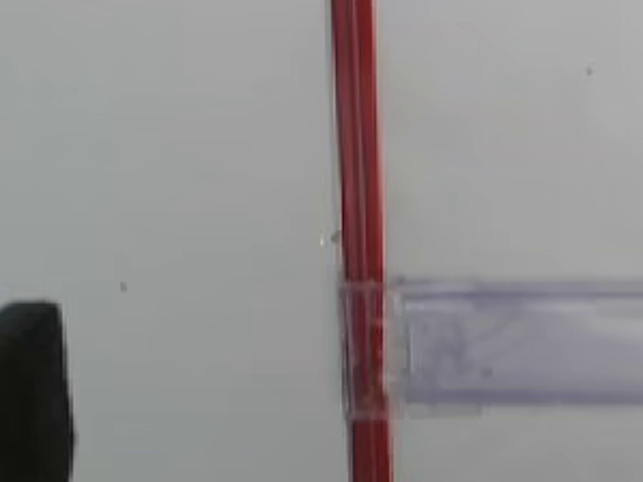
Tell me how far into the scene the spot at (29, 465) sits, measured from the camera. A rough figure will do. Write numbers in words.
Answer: Eleven centimetres.
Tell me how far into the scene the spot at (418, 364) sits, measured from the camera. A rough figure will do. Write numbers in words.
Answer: Twenty-nine centimetres.
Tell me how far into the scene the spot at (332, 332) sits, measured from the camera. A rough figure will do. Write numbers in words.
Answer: Twenty-nine centimetres.
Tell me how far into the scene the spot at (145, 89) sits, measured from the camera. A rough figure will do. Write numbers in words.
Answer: Twenty-seven centimetres.
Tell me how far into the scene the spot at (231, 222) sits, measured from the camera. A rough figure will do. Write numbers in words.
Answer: Twenty-eight centimetres.
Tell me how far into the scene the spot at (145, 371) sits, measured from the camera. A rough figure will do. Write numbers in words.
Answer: Thirty centimetres.
